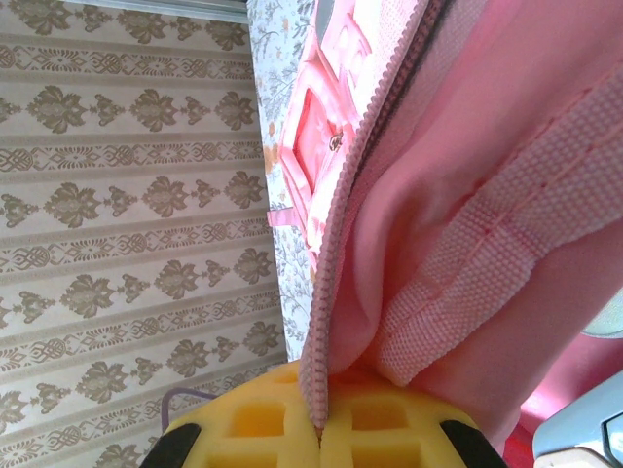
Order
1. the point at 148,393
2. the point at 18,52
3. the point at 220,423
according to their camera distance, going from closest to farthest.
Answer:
the point at 220,423 < the point at 18,52 < the point at 148,393

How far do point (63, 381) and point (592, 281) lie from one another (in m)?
0.701

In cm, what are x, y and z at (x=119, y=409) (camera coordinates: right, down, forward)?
(-31.8, 28.6, 61.4)

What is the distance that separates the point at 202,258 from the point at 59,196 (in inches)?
9.24

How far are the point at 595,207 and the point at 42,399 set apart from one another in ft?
2.363

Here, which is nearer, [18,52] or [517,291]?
[517,291]

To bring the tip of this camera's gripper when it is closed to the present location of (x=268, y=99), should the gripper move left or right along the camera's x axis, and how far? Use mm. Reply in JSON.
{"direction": "left", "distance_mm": 73}

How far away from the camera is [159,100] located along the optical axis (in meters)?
0.622

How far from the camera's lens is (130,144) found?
1.985 ft

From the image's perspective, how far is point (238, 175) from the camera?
0.689 m

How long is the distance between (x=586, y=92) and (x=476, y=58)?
0.85 inches

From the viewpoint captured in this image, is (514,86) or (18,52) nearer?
(514,86)

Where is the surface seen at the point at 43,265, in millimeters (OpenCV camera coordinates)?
(-401, 47, 556)

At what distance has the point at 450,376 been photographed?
0.076 meters

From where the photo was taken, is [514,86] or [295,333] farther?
[295,333]

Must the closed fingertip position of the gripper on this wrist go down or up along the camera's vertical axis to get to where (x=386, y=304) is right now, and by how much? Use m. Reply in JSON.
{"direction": "up", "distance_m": 0.020}

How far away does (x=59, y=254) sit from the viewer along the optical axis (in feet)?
1.855

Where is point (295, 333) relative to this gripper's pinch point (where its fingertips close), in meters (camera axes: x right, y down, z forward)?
(-0.032, 0.128, 0.530)

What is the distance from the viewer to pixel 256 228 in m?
0.710

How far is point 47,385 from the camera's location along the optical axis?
56.5 centimetres

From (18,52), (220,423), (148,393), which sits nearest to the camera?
(220,423)

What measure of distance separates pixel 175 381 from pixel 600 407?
2.120 ft

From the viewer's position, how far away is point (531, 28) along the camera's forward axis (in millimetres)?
72

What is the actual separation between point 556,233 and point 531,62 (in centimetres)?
3.2

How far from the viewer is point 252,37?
60.7 centimetres

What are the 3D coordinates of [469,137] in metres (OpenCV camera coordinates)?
(0.030, -0.019, 0.074)

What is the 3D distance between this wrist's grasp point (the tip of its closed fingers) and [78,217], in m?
0.605
